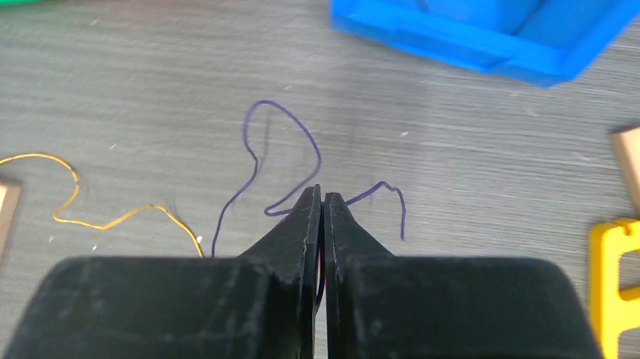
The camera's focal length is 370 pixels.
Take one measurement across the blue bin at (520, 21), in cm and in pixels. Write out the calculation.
Real size ≈ 15.6 cm
Edge pixels: (332, 19), (631, 19)
Apparent size = 631 - 332 = 299 px
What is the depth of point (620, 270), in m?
0.267
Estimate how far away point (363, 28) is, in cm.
23.2
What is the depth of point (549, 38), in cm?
23.0
